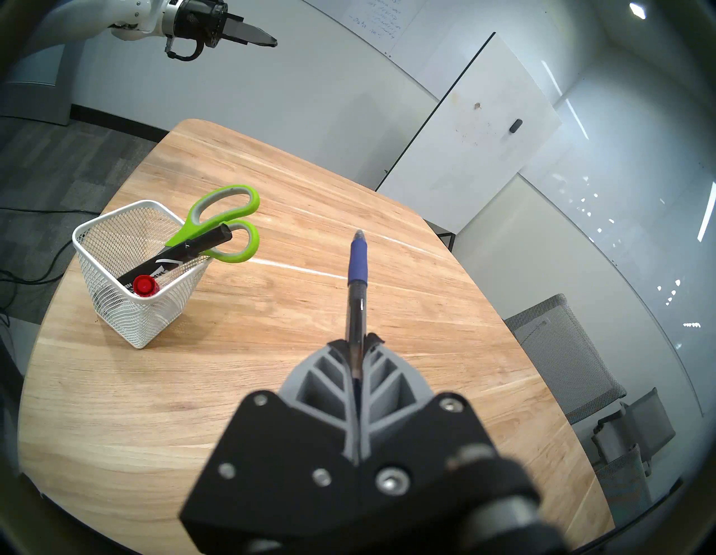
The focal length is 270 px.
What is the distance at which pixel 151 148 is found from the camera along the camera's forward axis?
5.360 feet

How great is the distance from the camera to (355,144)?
86.81 inches

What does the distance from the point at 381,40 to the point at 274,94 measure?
82.4 cm

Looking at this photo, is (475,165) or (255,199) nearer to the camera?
(255,199)

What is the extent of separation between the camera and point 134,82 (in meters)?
1.405

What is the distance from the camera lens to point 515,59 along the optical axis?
1.662 m

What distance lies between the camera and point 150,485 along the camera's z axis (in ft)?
0.587

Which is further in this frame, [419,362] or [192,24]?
[419,362]

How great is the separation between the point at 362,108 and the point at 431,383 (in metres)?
2.104

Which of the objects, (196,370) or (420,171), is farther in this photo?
(420,171)

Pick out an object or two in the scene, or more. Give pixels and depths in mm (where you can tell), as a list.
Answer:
- blue pen (358, 267): 173 mm
- black marker (186, 249): 220 mm
- white wire-mesh pen holder (140, 319)
- green-handled scissors (216, 222): 241 mm

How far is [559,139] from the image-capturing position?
2357 millimetres

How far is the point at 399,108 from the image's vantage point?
2071 millimetres

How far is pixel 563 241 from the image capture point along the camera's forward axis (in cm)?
223.7

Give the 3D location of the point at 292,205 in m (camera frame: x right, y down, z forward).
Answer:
(-0.144, -0.151, 0.619)

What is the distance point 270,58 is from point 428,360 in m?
2.006

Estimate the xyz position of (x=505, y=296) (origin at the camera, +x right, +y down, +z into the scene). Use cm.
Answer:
(149.5, 25.3, 258.8)

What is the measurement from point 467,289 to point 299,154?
1.794 metres
